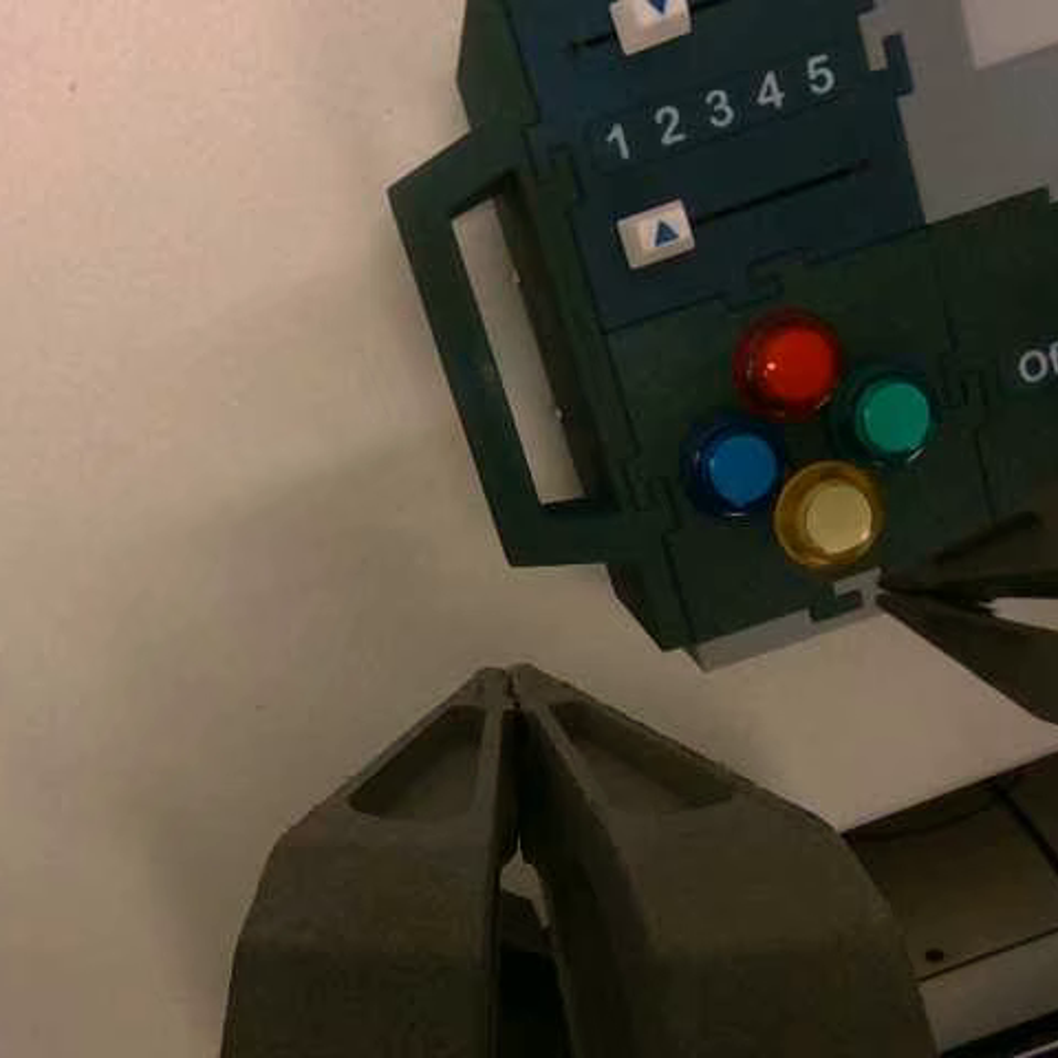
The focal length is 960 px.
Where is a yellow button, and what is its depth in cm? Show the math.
Location: (829, 514)
Endpoints: (828, 461), (828, 576)
Apparent size = 576 - 461 = 115 px
Physical size: about 3.5 cm
Depth = focal length * physical size / apparent size = 960 * 3.5 / 115 = 29.2 cm
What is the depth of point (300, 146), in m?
0.338
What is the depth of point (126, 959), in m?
0.398
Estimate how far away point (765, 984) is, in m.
0.069
